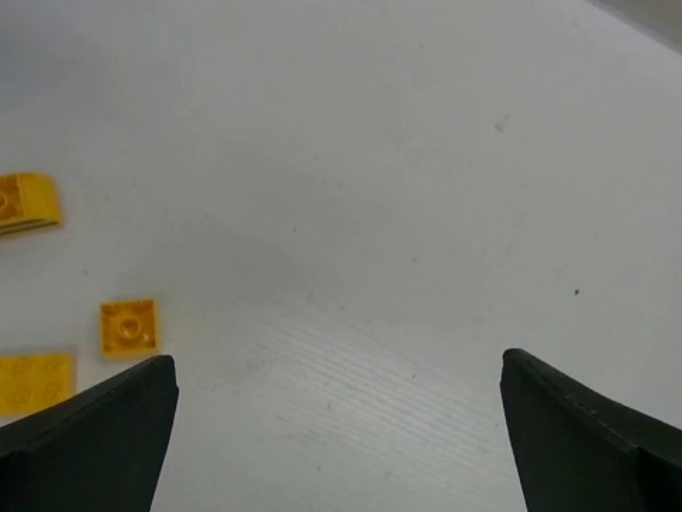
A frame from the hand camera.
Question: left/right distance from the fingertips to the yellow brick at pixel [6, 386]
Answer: left: 188 millimetres

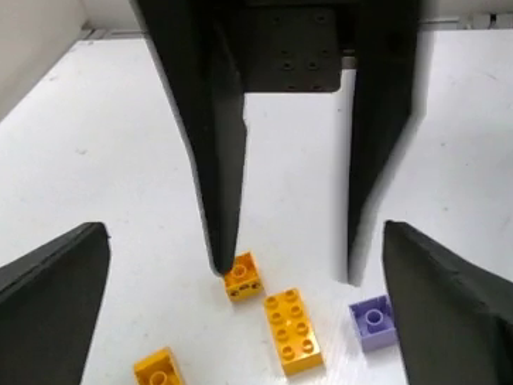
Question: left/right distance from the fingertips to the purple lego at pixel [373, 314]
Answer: right: 93 millimetres

